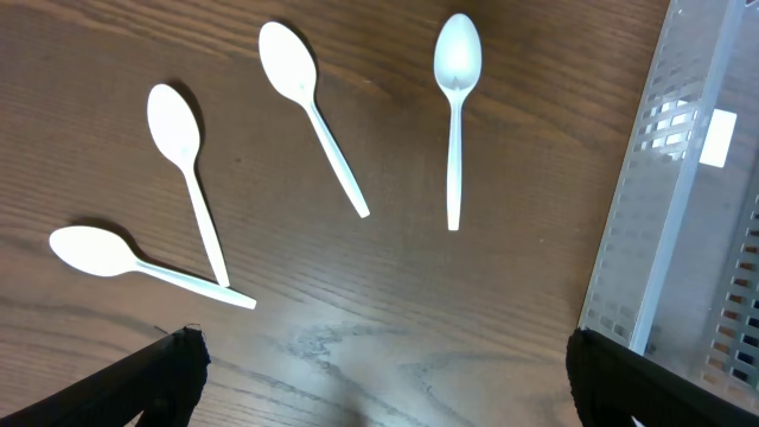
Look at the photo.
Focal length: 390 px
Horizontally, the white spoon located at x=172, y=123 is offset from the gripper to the left.
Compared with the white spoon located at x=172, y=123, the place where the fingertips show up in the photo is lower.
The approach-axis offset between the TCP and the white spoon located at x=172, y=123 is 235 mm.
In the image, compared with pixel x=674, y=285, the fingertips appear lower.
